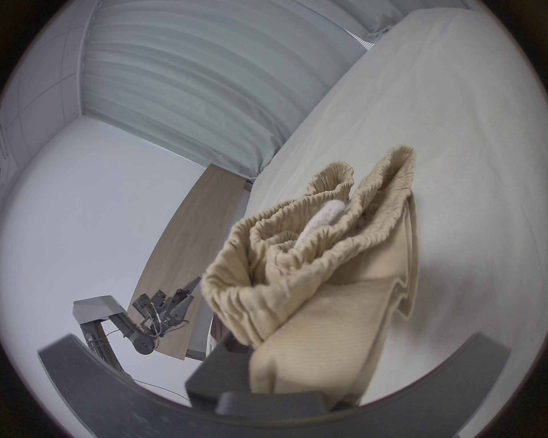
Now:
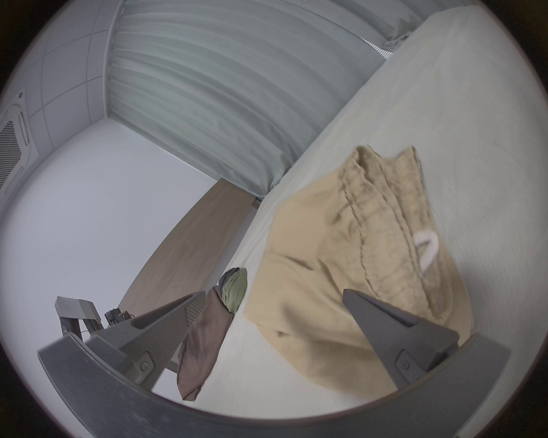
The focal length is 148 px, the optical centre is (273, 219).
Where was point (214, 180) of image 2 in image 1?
[203, 166]
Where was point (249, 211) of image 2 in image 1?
[242, 193]
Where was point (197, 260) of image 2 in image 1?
[201, 244]
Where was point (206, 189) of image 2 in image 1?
[198, 175]
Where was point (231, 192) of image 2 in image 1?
[222, 176]
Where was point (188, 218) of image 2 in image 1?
[185, 206]
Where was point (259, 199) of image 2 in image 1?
[250, 181]
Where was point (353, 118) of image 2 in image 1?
[343, 104]
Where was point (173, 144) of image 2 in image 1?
[158, 134]
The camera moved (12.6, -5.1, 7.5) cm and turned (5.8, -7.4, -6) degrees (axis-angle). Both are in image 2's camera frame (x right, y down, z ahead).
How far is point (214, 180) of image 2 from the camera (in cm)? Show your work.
Match in image 1: (203, 166)
Lens distortion: too large to triangulate
Depth ≈ 137.3 cm
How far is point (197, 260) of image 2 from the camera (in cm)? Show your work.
Match in image 1: (201, 244)
Lens distortion: too large to triangulate
Depth ≈ 90.9 cm
